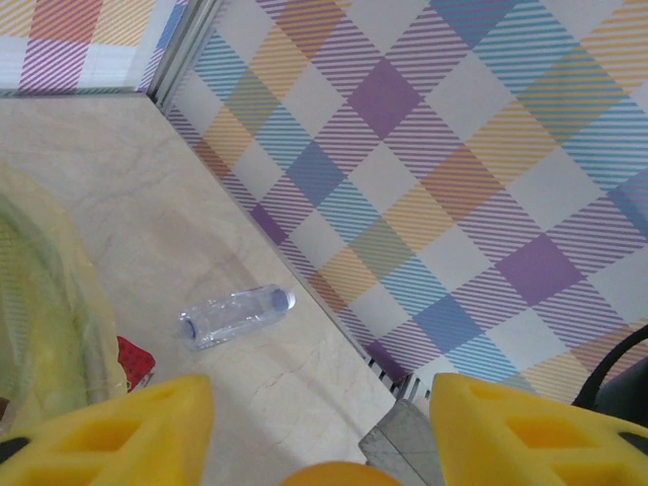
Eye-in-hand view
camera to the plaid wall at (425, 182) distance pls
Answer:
Around 62.7 cm.
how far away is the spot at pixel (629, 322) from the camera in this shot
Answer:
Around 56.5 cm.
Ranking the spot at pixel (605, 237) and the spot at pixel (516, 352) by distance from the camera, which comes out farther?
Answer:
The spot at pixel (516, 352).
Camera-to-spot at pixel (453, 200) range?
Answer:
Around 61.8 cm.
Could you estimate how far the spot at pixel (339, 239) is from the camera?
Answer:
Around 72.9 cm.
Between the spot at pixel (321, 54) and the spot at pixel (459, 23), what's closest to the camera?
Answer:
The spot at pixel (459, 23).
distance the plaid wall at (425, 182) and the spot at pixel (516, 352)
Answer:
Around 32.0 cm.
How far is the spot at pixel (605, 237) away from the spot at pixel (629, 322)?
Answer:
Around 13.4 cm.
